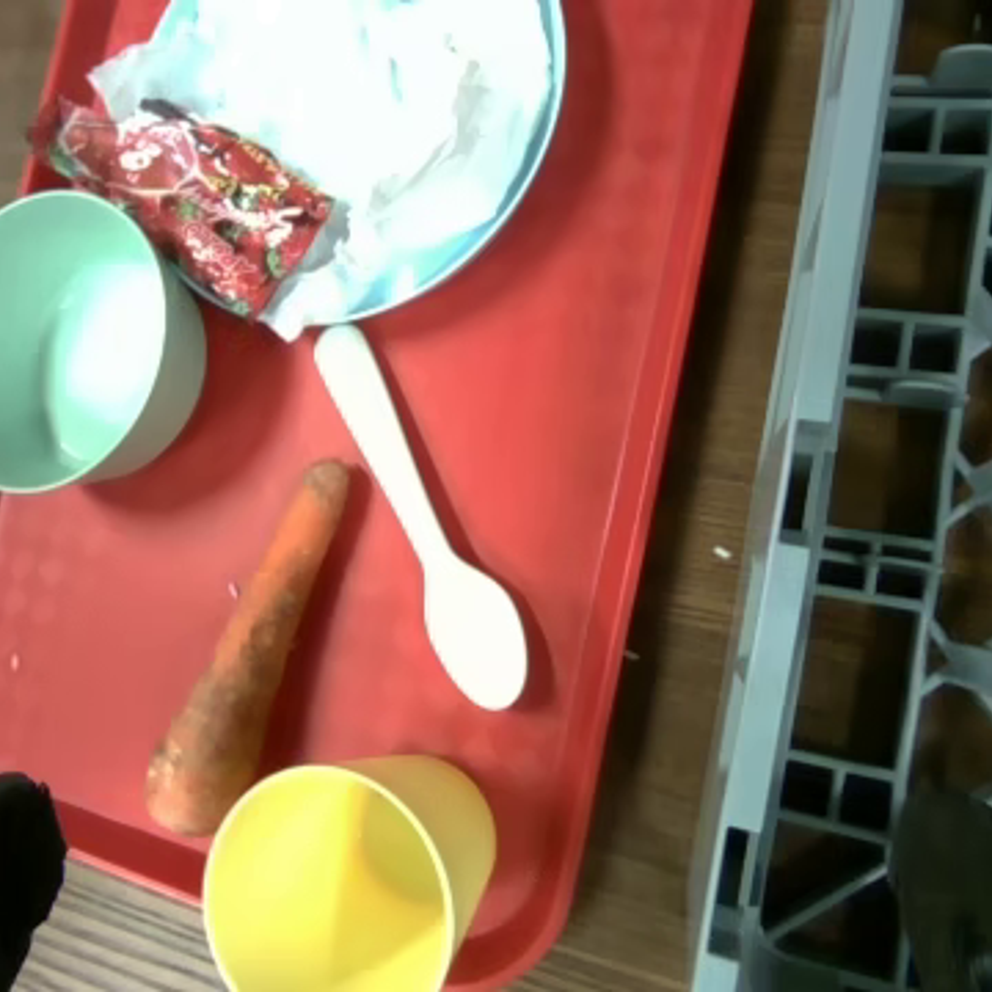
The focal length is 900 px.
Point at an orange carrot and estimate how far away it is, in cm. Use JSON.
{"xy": [208, 756], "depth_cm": 31.6}
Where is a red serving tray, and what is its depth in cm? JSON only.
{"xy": [78, 604], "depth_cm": 38.0}
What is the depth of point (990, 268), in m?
0.281
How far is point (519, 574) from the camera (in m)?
0.324
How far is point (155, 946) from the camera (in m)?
0.354
